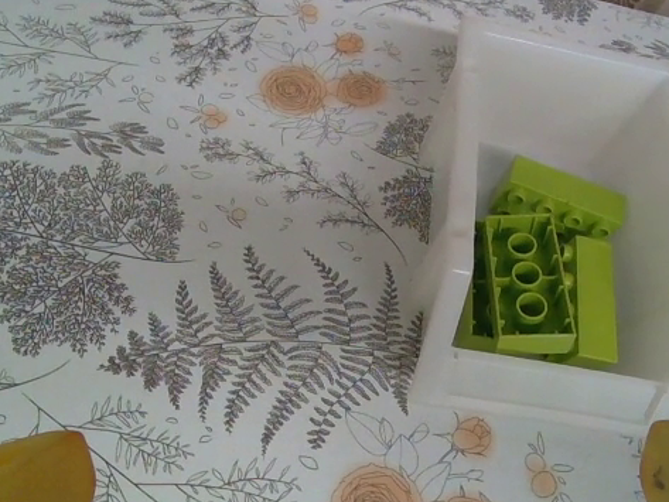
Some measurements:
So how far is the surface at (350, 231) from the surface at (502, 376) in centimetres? Somewhere around 11.4 centimeters.
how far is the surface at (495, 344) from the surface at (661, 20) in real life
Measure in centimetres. About 33.6 centimeters, straight-line.
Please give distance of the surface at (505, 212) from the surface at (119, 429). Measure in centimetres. It's about 22.1 centimeters.
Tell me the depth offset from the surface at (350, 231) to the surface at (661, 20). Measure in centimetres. The surface at (661, 20) is 11.7 centimeters farther back.
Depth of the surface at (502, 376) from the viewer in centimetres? Roughly 22.7 centimeters.
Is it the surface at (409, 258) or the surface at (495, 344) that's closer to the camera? That's the surface at (495, 344).
